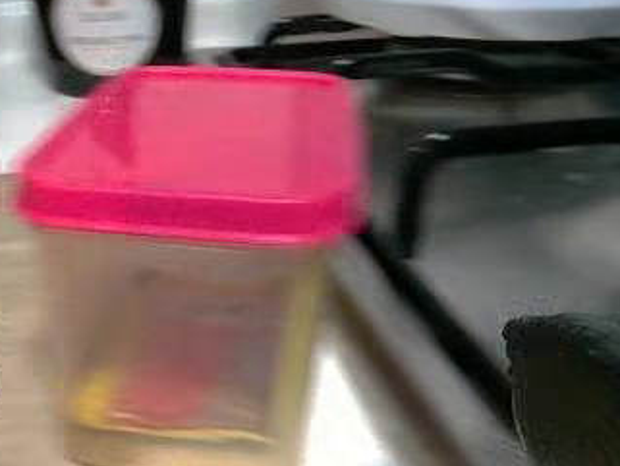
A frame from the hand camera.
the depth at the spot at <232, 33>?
50.9 cm
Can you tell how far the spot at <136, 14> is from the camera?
40.9 cm
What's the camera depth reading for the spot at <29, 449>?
15.8 cm
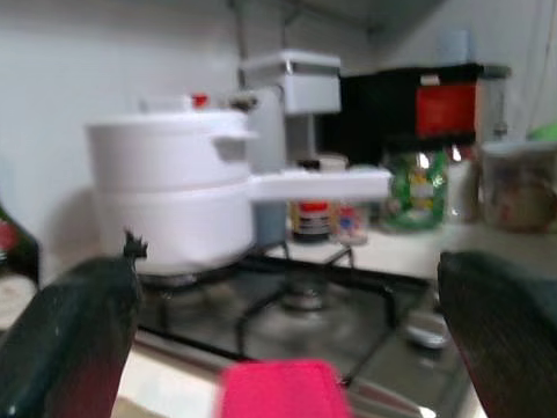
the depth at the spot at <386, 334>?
41.8 cm
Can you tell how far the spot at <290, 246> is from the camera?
76.2 cm
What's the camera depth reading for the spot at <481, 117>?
93.5 cm
